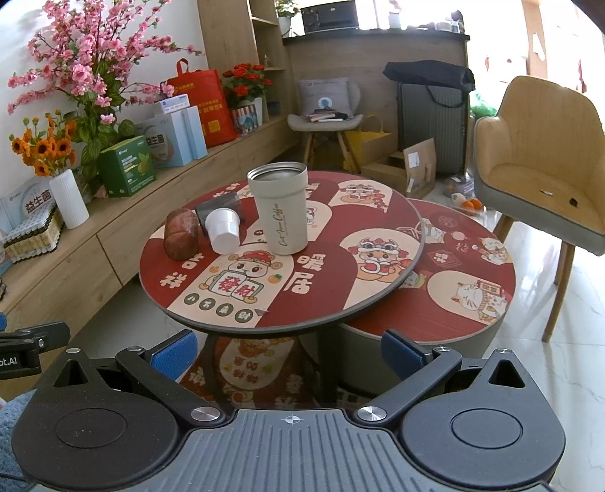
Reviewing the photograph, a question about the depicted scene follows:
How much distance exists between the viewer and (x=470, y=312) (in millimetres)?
380

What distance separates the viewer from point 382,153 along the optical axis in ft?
5.277

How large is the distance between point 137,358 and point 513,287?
559 mm

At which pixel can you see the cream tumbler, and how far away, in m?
(280, 208), 0.410 m

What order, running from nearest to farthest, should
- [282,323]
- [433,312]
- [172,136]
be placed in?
[282,323] → [433,312] → [172,136]

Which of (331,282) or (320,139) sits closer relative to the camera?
(331,282)

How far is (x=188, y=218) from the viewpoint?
50.3 centimetres

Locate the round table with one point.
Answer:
[340,303]

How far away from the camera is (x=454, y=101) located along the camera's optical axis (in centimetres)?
131.6

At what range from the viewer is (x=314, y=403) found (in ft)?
2.227

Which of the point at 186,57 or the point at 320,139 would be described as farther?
the point at 320,139

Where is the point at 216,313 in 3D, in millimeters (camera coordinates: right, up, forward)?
(-103, -68, 378)

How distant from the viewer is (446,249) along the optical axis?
51.9 centimetres

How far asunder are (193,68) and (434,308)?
74.14 inches

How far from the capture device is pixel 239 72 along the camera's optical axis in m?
1.311

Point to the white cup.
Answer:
(224, 231)

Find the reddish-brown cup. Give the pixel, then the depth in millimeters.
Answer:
(180, 235), 471 millimeters

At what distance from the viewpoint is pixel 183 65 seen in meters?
1.072

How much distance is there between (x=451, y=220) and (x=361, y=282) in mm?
391

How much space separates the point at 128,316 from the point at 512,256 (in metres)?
1.754

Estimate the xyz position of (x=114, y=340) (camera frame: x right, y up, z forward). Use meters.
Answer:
(-0.721, -0.313, 0.962)
